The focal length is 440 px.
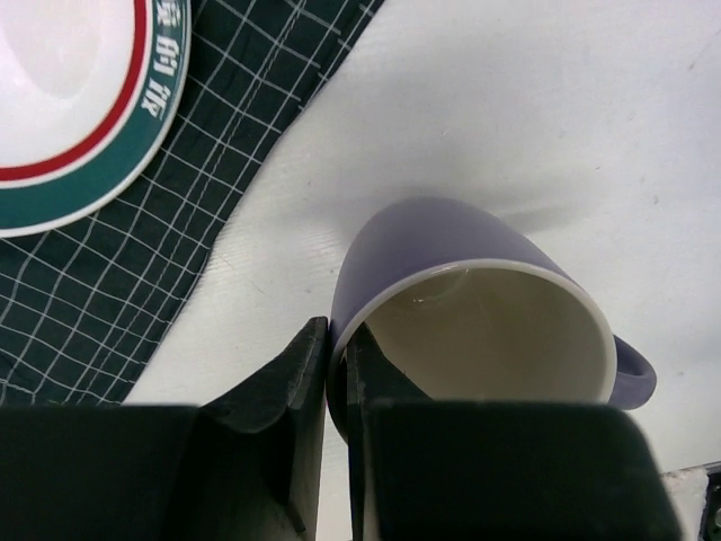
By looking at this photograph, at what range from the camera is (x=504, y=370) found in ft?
0.544

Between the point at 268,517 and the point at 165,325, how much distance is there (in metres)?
0.194

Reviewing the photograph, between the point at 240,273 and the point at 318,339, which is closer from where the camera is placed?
the point at 318,339

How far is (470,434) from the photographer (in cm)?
3.2

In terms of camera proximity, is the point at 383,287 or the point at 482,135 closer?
the point at 383,287

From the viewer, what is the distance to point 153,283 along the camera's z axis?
22.9cm

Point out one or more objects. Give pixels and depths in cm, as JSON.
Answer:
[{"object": "plate", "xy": [68, 103], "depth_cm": 19.2}, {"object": "cloth", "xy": [135, 283], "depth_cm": 22.9}, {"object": "mug", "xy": [451, 242], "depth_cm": 12.7}]

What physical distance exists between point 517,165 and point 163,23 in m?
0.175

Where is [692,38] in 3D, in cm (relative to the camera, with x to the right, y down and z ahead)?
(16.3, -11.5, 21.1)

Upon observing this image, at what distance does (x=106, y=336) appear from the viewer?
9.49 inches

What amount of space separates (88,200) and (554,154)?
22.7cm

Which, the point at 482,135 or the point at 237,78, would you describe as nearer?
the point at 237,78

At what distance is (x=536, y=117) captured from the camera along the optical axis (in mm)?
219

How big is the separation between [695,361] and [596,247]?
0.121 metres

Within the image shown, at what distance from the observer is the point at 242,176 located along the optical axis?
20.9 cm

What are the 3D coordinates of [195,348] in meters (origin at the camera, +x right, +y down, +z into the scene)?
(-0.092, 0.041, 0.252)

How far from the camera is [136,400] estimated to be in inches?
10.35

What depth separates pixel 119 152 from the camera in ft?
0.633
